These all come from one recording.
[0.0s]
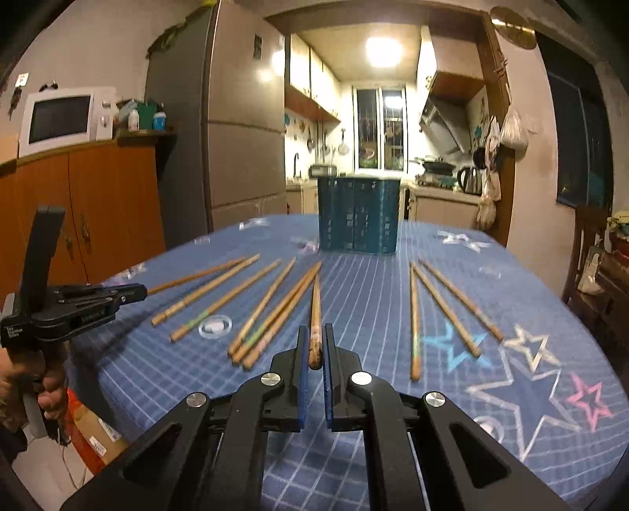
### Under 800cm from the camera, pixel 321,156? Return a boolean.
true

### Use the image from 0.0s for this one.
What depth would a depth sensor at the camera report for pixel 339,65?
~223.9cm

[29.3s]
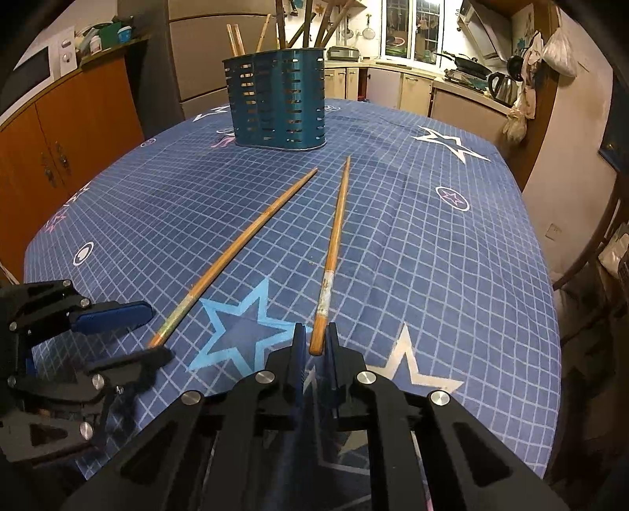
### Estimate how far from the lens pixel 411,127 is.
~38.1cm

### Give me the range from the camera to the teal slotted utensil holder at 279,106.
~24.9cm

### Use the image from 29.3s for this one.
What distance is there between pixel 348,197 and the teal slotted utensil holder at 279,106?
~15.6cm

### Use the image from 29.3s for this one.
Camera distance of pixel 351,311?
~14.0cm

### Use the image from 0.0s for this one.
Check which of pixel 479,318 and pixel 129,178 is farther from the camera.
pixel 129,178

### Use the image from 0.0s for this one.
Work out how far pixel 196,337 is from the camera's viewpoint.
~21.2cm

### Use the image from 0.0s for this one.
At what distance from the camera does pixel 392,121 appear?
~297.2cm

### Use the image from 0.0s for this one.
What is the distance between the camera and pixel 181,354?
~18.6cm

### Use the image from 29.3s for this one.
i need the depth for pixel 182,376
~11.3cm

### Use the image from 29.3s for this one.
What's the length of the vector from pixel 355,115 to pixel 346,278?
~41.8cm

